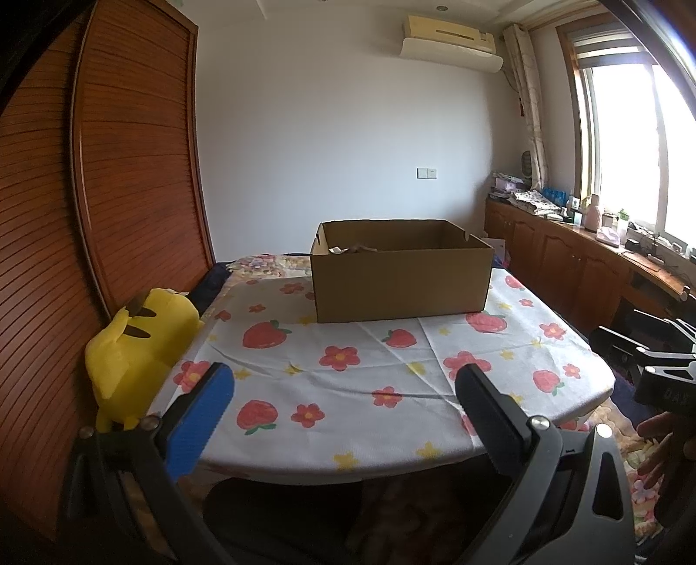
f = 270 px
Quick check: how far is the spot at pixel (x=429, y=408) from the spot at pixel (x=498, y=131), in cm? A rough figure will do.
255
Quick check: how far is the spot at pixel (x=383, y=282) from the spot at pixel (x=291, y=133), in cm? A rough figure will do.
193
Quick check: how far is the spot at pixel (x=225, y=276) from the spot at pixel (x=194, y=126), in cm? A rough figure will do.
77
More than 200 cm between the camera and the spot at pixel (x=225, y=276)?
No
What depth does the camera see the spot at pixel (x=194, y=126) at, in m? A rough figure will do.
0.95
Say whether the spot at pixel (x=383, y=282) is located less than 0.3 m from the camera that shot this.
No
